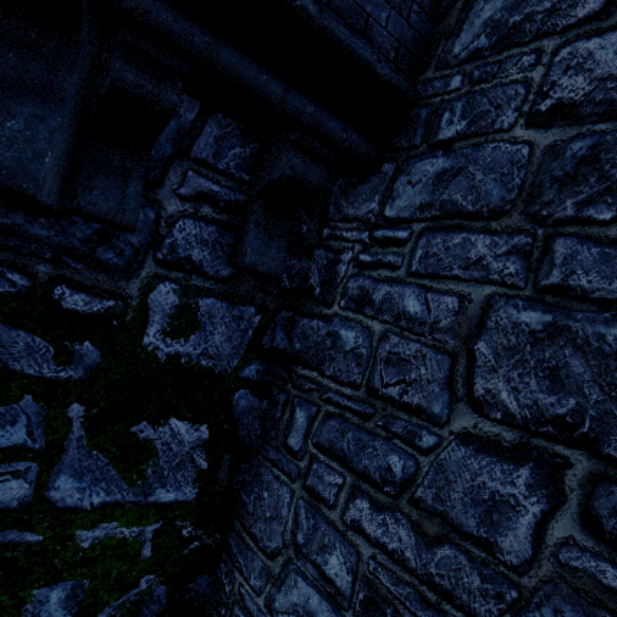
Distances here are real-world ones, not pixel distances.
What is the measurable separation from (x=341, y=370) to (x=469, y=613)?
1481mm

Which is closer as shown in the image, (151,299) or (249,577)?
(151,299)

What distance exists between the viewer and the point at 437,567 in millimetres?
2154

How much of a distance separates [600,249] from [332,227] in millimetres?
1735

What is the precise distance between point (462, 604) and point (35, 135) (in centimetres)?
280

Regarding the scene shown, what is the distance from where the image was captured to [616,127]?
2.12 m

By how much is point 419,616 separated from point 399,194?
235cm

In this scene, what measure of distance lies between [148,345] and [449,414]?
1.81m

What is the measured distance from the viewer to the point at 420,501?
231cm

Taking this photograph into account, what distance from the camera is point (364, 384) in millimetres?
2795

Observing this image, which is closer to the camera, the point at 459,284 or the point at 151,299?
the point at 459,284

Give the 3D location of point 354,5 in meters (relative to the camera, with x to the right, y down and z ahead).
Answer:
(0.24, -1.61, 2.71)

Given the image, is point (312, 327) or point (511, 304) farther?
point (312, 327)

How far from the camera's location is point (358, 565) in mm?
2489

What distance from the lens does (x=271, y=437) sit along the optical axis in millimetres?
3345

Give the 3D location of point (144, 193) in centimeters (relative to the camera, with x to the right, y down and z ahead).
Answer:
(-94, -64, 267)

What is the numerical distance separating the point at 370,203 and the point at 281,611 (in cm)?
277

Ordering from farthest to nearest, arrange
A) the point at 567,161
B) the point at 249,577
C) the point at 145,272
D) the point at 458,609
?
the point at 249,577
the point at 145,272
the point at 567,161
the point at 458,609

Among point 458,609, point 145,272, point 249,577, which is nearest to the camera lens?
point 458,609

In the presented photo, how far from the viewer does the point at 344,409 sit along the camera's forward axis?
113 inches

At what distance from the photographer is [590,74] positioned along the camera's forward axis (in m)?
2.27

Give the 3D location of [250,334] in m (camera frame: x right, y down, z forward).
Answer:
(-0.42, 0.20, 3.26)

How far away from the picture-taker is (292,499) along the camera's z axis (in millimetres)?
3016
